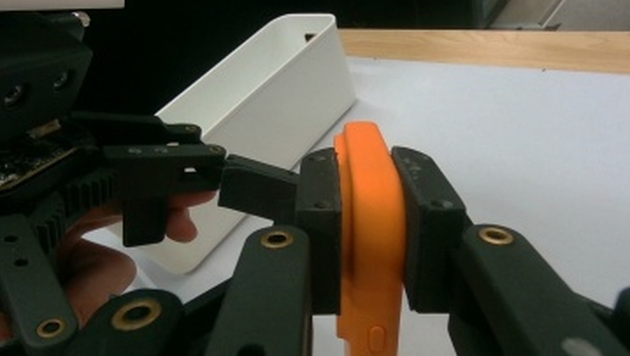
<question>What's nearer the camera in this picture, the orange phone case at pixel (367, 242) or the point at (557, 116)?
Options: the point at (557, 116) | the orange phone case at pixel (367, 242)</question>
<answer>the orange phone case at pixel (367, 242)</answer>
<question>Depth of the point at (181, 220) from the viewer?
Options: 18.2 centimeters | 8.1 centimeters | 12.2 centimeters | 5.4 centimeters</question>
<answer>18.2 centimeters</answer>
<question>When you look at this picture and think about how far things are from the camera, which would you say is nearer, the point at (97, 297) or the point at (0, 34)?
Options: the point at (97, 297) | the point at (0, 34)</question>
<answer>the point at (0, 34)</answer>
